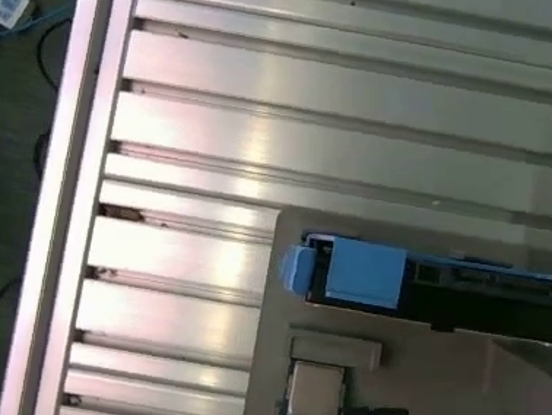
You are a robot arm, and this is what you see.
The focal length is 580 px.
When the grey holder near [514, 393] and the disk near [454, 294] are compared by distance to the camera, the closer is the disk.
The estimated depth of pixel [370, 136] from the camera is 0.364 meters.
The distance of the disk near [454, 294] from pixel [478, 171] is about 0.175 meters.
Pixel [478, 171] sits 0.357 meters from the camera.
Between pixel [129, 357] and the grey holder near [514, 393], the distance is 0.229 meters.
Pixel [143, 143] is at a depth of 0.376 meters.
